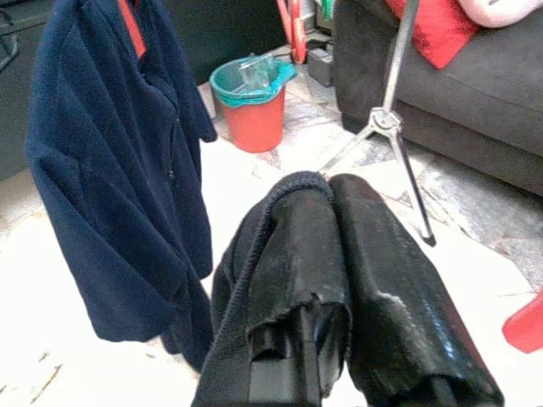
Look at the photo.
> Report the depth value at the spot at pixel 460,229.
Around 101 cm
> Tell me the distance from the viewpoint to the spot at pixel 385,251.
Around 6 cm
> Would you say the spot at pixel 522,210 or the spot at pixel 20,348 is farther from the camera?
The spot at pixel 522,210
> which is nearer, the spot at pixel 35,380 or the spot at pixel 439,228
The spot at pixel 35,380
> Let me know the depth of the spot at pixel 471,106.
Around 86 cm
